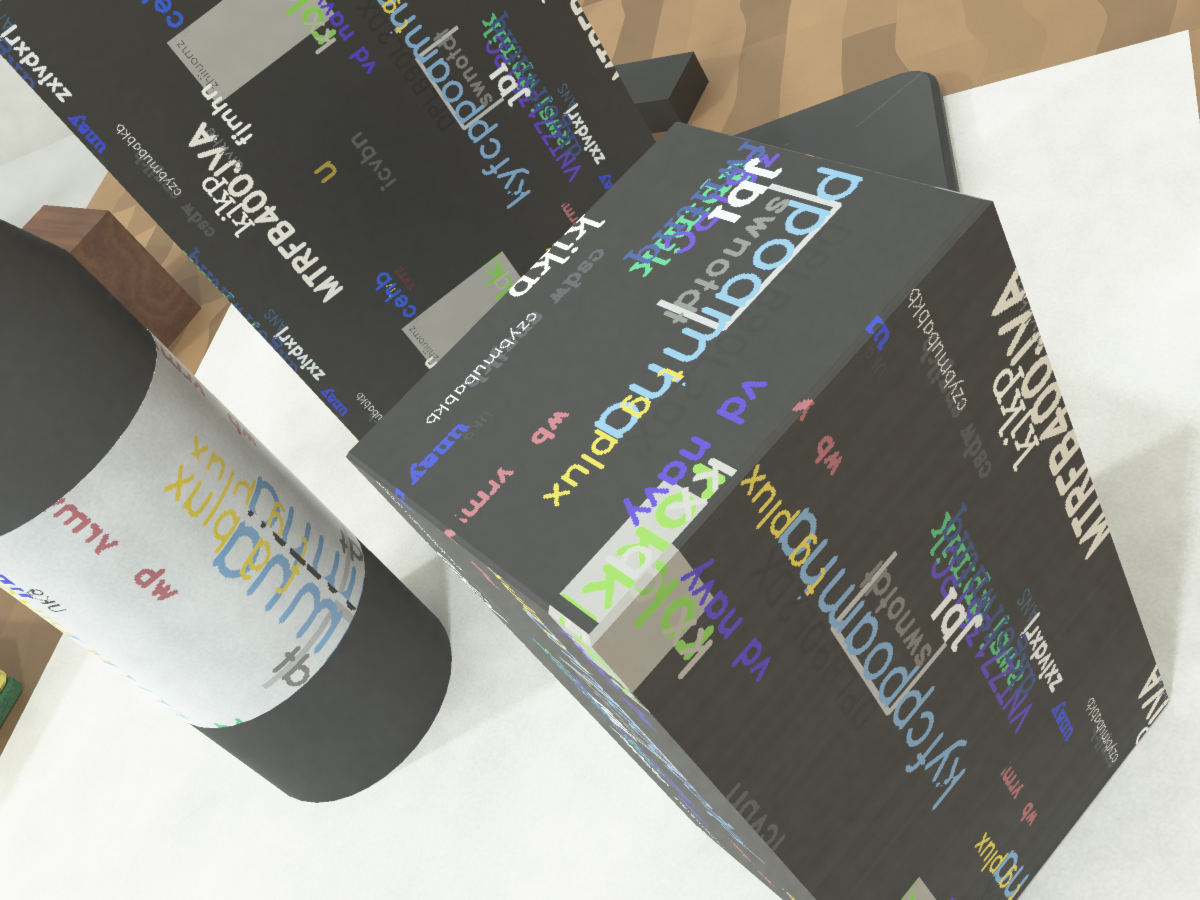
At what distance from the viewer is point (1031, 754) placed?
0.724ft

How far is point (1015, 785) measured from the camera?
0.726 feet

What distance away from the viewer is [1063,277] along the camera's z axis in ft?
1.072

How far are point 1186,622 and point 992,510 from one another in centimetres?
9.2

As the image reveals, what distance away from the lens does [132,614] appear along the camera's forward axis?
0.274 metres

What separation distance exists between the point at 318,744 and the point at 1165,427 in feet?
0.675

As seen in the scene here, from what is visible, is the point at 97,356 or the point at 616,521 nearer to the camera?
the point at 616,521

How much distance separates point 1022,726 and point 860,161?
209 millimetres

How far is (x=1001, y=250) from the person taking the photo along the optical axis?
0.552 feet

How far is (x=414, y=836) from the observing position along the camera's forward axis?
31.1 cm

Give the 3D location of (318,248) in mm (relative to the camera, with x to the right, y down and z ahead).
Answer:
(-58, -42, 273)

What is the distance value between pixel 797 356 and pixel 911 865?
0.311ft

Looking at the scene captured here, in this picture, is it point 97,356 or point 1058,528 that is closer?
point 1058,528

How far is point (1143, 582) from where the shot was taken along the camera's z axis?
0.265 metres

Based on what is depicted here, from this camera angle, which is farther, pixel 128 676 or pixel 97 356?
pixel 128 676

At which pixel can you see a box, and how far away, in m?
(793, 519), 0.162 m

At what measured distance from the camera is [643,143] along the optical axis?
29.3 cm

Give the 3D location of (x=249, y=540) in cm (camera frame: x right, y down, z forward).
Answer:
(-7.5, 1.9, 28.3)
